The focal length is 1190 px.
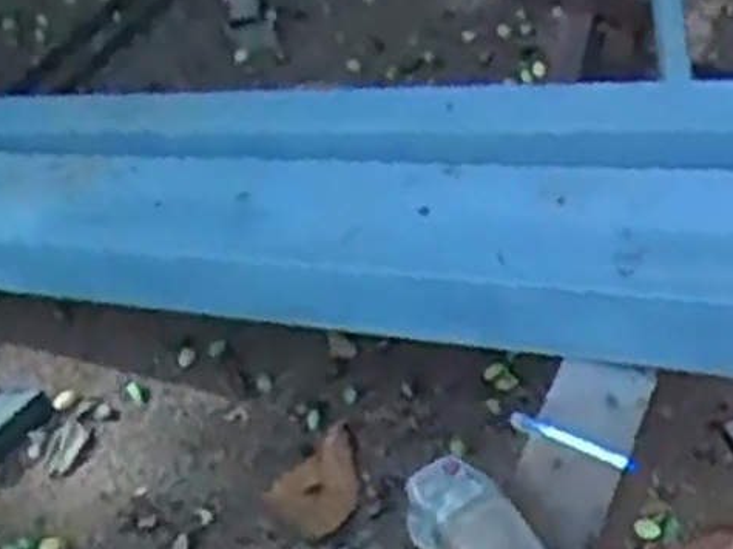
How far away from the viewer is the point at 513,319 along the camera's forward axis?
1193 mm

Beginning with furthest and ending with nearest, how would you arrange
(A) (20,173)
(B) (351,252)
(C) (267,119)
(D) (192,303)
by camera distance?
(A) (20,173), (C) (267,119), (D) (192,303), (B) (351,252)

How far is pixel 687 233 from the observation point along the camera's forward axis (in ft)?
3.752

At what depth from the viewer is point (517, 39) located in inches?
101.74

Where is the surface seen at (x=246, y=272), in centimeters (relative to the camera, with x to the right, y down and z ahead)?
(-13.3, -0.3, 134.3)

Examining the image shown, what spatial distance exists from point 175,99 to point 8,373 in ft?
1.730

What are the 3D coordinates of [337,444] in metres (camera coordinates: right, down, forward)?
(-0.042, 0.247, 1.736)

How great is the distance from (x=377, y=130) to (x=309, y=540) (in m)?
0.574

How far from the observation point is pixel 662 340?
45.84 inches

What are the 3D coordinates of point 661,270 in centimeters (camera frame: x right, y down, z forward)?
(27.6, -0.4, 109.8)

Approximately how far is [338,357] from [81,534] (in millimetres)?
452

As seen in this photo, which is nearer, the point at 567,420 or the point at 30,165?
the point at 567,420

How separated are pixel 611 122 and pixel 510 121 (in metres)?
0.117

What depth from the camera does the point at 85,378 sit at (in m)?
1.905

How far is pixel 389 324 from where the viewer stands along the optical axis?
1310 millimetres

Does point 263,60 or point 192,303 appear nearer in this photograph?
point 192,303

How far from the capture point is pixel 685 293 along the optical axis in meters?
1.078

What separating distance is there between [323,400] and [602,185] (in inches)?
27.97

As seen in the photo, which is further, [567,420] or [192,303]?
[192,303]

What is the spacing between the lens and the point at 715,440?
64.90 inches

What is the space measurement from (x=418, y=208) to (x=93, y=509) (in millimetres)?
736

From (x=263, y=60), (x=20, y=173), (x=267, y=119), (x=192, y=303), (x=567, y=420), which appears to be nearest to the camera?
(x=567, y=420)

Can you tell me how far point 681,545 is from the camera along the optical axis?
1.553 meters
